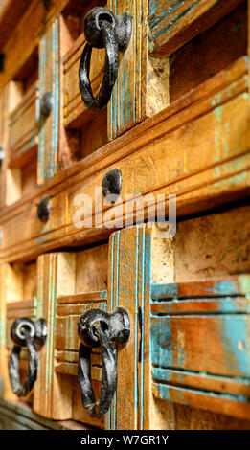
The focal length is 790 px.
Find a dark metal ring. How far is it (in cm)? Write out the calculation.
Pixel: (105, 375)
Edge pixels: (96, 416), (100, 326)
Apparent span = sqrt((100 - 96)**2 + (416 - 326)**2) = 90 px
True span ~ 6.1 cm
Distance = focal length * true span / apparent span = 790 * 6.1 / 90 = 53.5 cm
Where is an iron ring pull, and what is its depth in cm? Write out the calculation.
Pixel: (107, 353)
Edge pixels: (93, 416), (105, 312)
Apparent span = sqrt((105 - 93)**2 + (416 - 312)**2) = 105 px
True span ~ 7.4 cm
Distance = focal length * true span / apparent span = 790 * 7.4 / 105 = 55.7 cm
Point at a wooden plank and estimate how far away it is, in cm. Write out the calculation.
Pixel: (137, 308)
Edge pixels: (131, 228), (131, 429)
Apparent span = 429 - 228 = 201 px
True span ~ 14.1 cm
Distance = focal length * true span / apparent span = 790 * 14.1 / 201 = 55.4 cm
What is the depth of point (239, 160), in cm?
46.9
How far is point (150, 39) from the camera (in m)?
0.566
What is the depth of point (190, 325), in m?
0.498
